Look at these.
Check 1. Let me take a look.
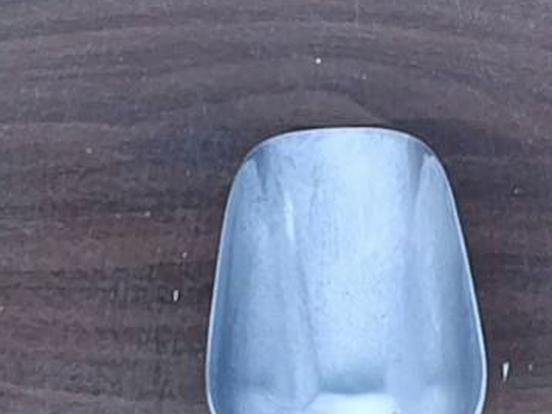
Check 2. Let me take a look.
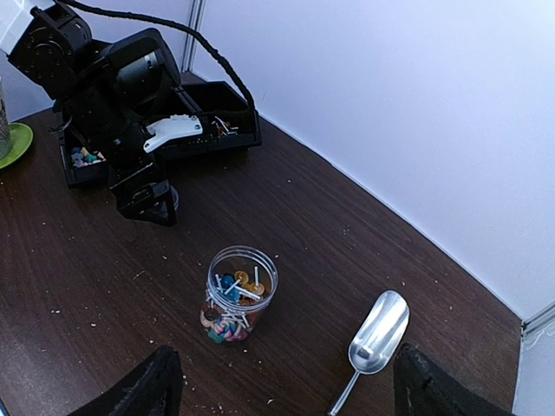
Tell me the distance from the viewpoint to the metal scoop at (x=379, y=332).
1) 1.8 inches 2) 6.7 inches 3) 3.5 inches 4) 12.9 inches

4

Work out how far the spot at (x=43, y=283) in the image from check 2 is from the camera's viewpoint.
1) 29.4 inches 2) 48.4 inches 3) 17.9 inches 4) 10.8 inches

4

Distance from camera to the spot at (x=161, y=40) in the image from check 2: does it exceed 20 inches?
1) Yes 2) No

2

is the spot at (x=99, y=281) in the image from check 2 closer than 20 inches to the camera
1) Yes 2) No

1

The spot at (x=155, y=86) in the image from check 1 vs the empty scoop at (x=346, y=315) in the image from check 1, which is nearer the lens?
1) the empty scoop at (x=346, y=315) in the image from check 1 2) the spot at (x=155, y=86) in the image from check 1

1

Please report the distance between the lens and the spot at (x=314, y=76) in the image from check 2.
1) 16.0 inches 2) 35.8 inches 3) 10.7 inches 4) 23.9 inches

4

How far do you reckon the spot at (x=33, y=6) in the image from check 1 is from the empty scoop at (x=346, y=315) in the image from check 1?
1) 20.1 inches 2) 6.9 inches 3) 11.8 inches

2

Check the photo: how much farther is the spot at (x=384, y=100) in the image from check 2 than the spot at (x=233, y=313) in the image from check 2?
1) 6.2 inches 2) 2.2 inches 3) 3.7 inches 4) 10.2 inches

4

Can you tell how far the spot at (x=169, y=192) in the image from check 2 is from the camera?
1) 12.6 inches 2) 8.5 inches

1

